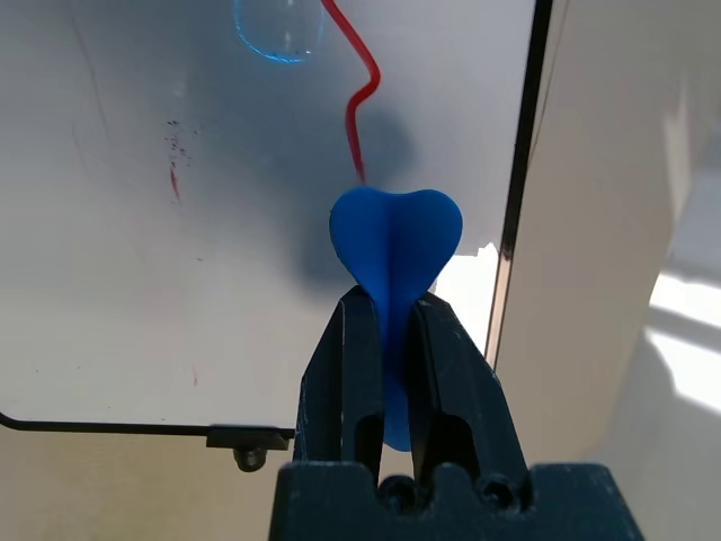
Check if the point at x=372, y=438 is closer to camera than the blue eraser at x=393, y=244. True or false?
true
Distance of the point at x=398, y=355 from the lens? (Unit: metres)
0.111 m
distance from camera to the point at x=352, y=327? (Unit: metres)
0.098 m
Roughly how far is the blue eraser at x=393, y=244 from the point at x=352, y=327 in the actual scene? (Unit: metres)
0.026 m
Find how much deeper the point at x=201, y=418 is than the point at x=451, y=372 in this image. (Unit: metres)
0.108 m
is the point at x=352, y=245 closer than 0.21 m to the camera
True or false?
true
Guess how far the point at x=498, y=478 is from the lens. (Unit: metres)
0.066 m
